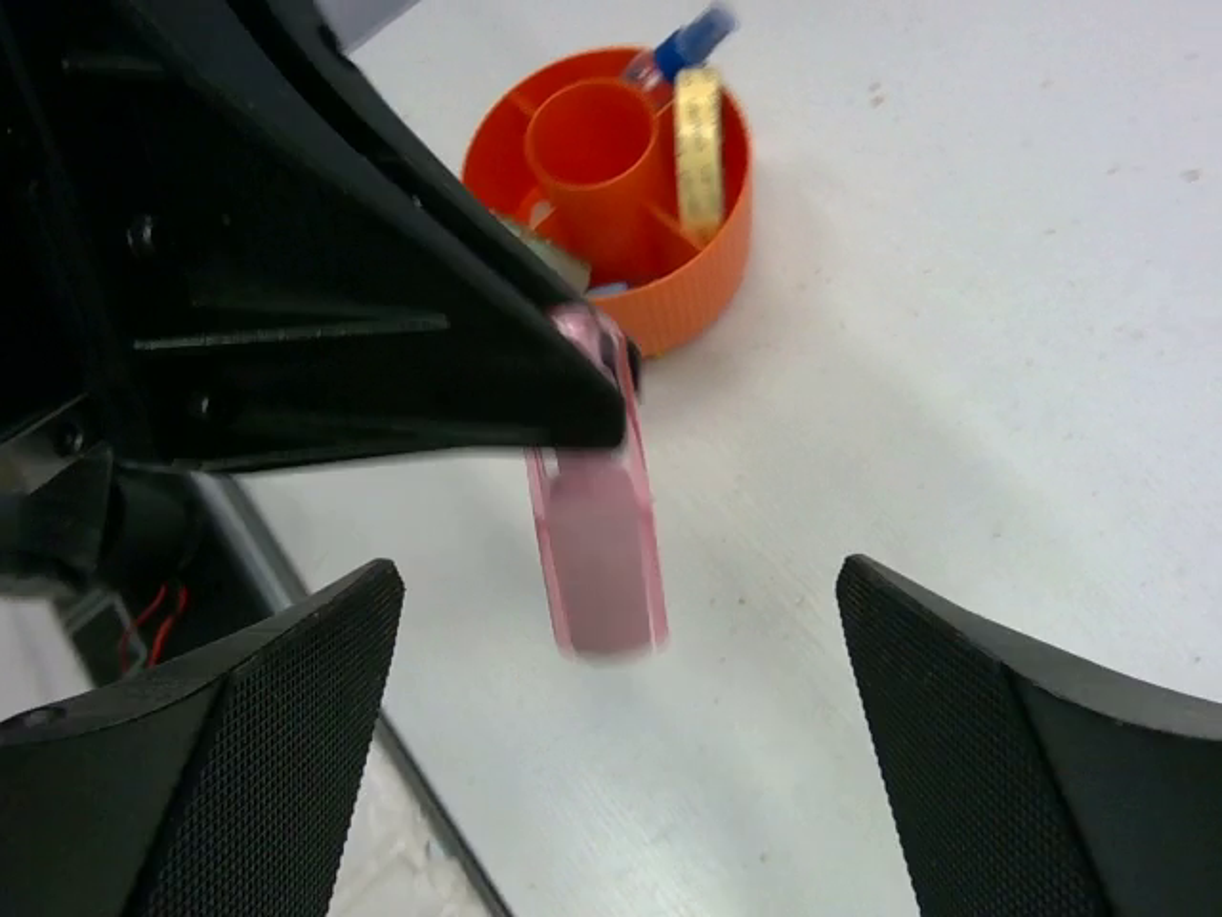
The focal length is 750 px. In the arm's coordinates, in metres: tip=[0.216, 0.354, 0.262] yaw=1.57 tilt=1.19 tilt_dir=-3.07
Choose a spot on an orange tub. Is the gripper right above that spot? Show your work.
Orange tub: at (688, 306)
Going straight down, the gripper lands at: (626, 568)
Error right in the picture ≈ -0.001 m
Error up in the picture ≈ 0.166 m
Picture right, in the arm's axes = (cos(yaw), sin(yaw)) = (cos(1.57), sin(1.57)) = (0.001, 1.000)
Picture up, in the arm's axes = (-sin(yaw), cos(yaw)) = (-1.000, 0.001)
Move = error right × picture right + error up × picture up = -0.001 × (0.001, 1.000) + 0.166 × (-1.000, 0.001) = (-0.166, -0.001) m
Goal = tip + move = (0.216, 0.354) + (-0.166, -0.001) = (0.050, 0.353) m
Distance to move = √((-0.166)² + (-0.001)²) = 0.166 m
Lined up (within 0.02 m)? 0.166 ≥ 0.02, so no
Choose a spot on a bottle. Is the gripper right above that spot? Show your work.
Bottle: at (692, 39)
Going straight down, the gripper lands at: (626, 568)
Error right in the picture ≈ 0.010 m
Error up in the picture ≈ 0.269 m
Picture right, in the arm's axes = (cos(yaw), sin(yaw)) = (cos(1.57), sin(1.57)) = (0.001, 1.000)
Picture up, in the arm's axes = (-sin(yaw), cos(yaw)) = (-1.000, 0.001)
Move = error right × picture right + error up × picture up = 0.010 × (0.001, 1.000) + 0.269 × (-1.000, 0.001) = (-0.269, 0.010) m
Goal = tip + move = (0.216, 0.354) + (-0.269, 0.010) = (-0.053, 0.364) m
Distance to move = √((-0.269)² + 0.010²) = 0.269 m
Lined up (within 0.02 m)? 0.269 ≥ 0.02, so no
